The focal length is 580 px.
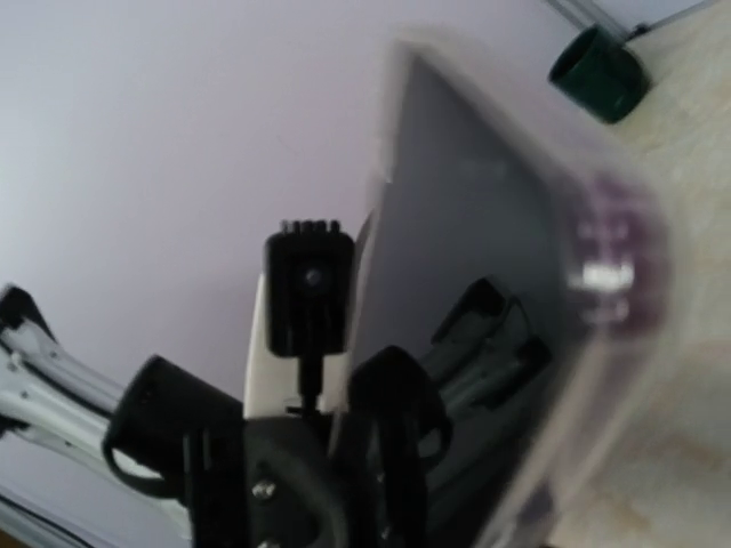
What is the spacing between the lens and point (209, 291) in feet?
2.381

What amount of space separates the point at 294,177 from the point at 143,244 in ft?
0.686

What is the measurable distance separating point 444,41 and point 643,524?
657 millimetres

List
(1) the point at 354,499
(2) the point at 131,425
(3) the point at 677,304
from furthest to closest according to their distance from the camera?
(3) the point at 677,304, (2) the point at 131,425, (1) the point at 354,499

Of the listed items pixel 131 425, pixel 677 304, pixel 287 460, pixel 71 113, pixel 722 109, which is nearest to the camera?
pixel 287 460

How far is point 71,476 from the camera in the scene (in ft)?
2.284

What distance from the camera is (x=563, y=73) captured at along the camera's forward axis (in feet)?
2.148

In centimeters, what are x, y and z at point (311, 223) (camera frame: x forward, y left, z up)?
(22.7, 1.9, 2.0)

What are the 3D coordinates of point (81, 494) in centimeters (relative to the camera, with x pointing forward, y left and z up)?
(70.0, 36.9, -29.2)

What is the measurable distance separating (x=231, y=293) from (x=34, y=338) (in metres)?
0.365

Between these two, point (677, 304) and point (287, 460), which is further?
point (677, 304)

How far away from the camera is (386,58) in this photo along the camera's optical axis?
0.747m

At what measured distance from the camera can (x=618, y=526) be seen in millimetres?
306

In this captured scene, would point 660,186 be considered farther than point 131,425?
Yes

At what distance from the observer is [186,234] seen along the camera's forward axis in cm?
71.5

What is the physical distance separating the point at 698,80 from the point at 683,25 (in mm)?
143

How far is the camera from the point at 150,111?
69.6cm

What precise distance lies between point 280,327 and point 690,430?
244mm

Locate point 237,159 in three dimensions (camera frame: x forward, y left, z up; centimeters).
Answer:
(72.1, 15.5, 14.5)

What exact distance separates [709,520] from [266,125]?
0.638 metres

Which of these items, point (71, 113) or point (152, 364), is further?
point (71, 113)

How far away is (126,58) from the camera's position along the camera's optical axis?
2.247 ft

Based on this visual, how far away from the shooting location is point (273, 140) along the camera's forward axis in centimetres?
72.8
